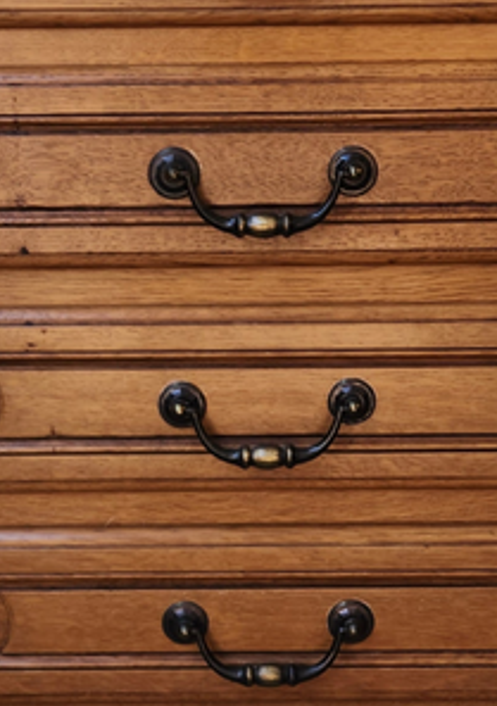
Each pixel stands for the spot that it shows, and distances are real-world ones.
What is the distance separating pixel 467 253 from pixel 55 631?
18.7 inches

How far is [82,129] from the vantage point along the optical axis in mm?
1072

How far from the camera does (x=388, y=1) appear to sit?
1051 mm

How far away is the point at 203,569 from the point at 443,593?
0.21 m

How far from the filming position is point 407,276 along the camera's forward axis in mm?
1097

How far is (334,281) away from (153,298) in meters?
0.15

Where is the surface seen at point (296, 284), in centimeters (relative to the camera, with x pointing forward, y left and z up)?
(110, -4, 6)

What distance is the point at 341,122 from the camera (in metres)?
1.07

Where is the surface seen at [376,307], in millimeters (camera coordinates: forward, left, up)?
(1101, -105, 37)

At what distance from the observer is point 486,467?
1125 millimetres

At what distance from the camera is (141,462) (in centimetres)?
113

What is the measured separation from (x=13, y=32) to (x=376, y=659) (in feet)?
1.98

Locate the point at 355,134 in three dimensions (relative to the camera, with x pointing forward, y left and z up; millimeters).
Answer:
(1072, -85, 174)

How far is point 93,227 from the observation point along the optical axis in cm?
109

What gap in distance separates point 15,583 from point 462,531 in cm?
38

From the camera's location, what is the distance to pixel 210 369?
111 cm

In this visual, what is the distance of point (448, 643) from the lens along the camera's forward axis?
1156 millimetres

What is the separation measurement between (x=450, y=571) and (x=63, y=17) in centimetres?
56
